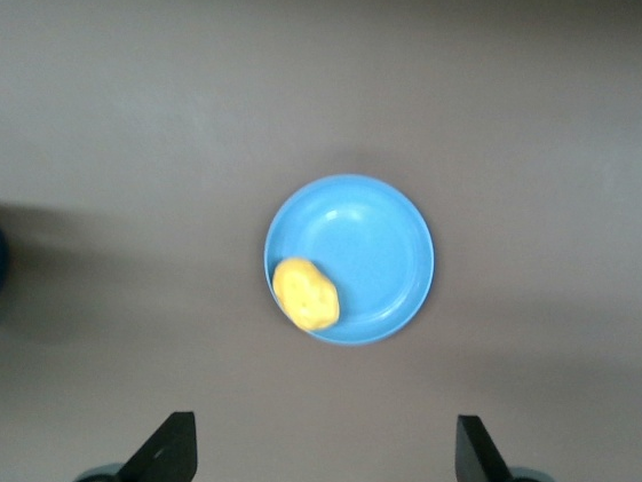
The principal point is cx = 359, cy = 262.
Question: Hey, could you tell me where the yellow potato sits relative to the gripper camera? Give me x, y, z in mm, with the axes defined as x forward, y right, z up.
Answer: (495, -61, -33)

